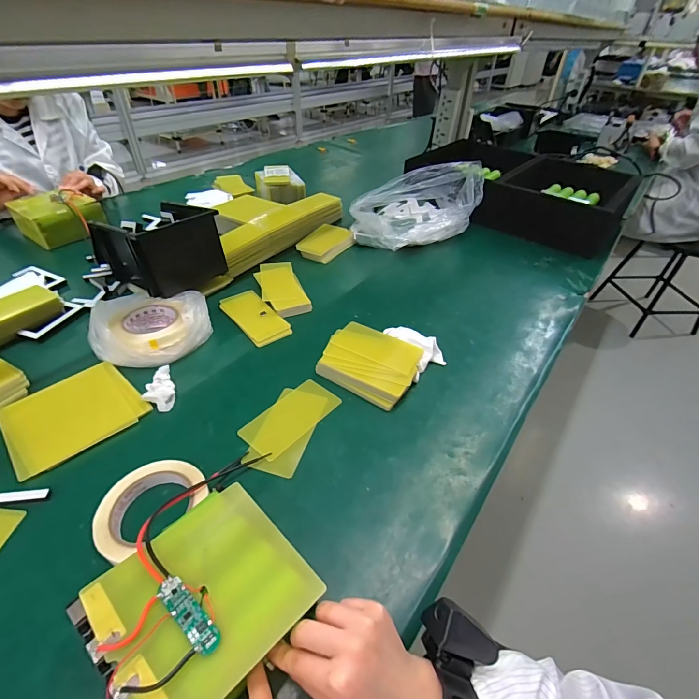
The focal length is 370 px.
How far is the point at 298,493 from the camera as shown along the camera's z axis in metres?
0.44

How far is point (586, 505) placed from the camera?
1298 mm

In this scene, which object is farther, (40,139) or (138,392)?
(40,139)

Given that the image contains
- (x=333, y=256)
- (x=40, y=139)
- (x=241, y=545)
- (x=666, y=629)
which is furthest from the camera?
(x=666, y=629)

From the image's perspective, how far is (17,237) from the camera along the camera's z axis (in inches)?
36.22

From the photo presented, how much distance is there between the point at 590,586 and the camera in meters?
1.26

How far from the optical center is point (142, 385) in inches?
21.63

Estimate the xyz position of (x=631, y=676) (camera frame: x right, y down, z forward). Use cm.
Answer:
(89.6, 103.9, 117.0)

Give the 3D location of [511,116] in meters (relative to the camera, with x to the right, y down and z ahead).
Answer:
(0.659, -0.947, 1.546)

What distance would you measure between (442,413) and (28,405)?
0.57m

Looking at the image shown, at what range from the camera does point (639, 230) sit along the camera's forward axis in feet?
4.94

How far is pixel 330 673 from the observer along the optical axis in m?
0.26

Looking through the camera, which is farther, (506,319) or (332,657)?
(506,319)

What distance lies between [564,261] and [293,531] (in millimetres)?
836

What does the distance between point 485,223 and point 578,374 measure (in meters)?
0.80

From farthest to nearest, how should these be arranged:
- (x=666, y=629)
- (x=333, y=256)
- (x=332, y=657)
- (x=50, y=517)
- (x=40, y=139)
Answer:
(x=666, y=629) > (x=40, y=139) > (x=333, y=256) > (x=50, y=517) > (x=332, y=657)

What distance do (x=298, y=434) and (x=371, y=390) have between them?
12.3cm

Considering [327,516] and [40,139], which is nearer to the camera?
[327,516]

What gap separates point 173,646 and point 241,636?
48mm

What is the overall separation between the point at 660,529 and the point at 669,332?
0.93 metres

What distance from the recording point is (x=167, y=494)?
43.1cm

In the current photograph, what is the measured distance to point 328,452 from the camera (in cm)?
47.9

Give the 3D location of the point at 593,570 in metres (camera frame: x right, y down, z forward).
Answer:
(0.833, 0.755, 1.264)
